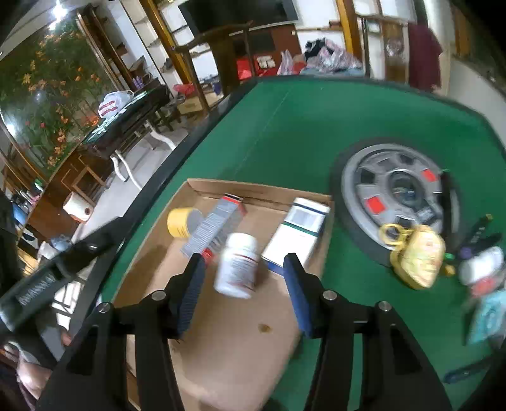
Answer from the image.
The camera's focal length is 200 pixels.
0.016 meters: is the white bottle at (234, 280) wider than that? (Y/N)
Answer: Y
